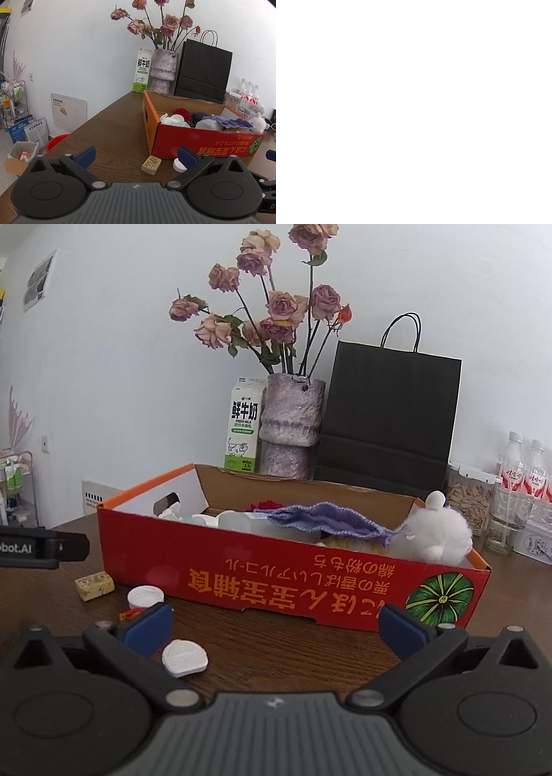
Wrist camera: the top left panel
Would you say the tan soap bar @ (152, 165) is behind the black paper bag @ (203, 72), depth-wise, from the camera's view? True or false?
false

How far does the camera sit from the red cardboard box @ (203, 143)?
20.2 cm

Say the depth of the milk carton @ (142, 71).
62.7 cm

